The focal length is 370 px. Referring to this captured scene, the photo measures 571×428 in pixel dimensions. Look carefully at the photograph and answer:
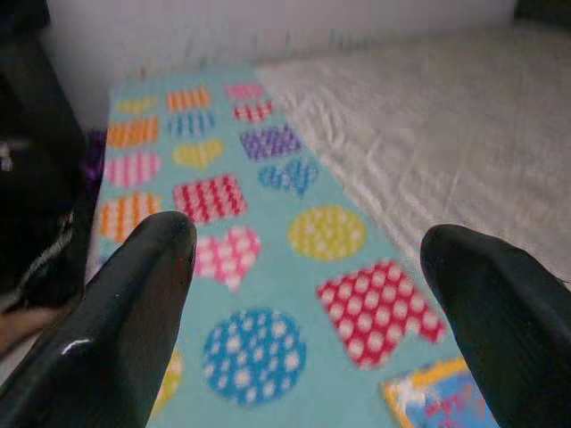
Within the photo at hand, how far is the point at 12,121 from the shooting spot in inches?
34.13

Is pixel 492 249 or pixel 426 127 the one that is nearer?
pixel 492 249

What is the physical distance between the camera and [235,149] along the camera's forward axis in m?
0.846

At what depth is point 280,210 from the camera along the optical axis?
674 mm

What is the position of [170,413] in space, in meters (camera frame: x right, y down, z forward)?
(-0.134, 0.226, 0.407)

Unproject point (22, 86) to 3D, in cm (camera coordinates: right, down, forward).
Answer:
(-64.8, -30.9, 87.8)

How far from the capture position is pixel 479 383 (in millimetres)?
79

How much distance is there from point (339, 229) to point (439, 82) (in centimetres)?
74.9

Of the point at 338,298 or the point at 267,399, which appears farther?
the point at 338,298

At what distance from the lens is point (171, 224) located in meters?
0.090

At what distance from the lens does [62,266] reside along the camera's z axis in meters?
0.905

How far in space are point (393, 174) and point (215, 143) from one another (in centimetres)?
41.9

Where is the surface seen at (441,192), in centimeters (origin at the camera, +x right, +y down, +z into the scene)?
(28.9, -4.0, 69.0)

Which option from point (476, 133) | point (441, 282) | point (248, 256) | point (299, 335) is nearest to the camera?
point (441, 282)

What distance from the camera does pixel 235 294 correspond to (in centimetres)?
53.2

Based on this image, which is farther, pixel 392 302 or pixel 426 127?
pixel 426 127

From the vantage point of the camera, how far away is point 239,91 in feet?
3.631

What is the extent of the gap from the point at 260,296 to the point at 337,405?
0.184 m

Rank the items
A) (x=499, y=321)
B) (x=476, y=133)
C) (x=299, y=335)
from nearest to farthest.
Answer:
1. (x=499, y=321)
2. (x=299, y=335)
3. (x=476, y=133)

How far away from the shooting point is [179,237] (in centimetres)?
8.8

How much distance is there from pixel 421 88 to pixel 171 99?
0.740 metres

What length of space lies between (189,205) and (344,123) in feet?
1.500

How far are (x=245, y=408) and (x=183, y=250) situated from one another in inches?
14.97
